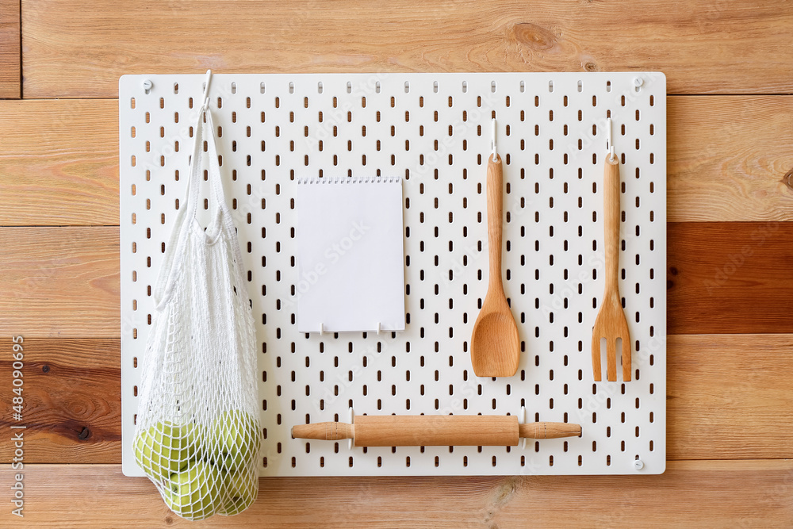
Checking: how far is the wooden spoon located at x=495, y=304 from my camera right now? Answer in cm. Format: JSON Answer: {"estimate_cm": 91.6}
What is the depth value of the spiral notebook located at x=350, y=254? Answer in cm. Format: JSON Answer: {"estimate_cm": 91.6}
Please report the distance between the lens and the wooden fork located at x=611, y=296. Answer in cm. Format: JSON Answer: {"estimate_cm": 91.4}
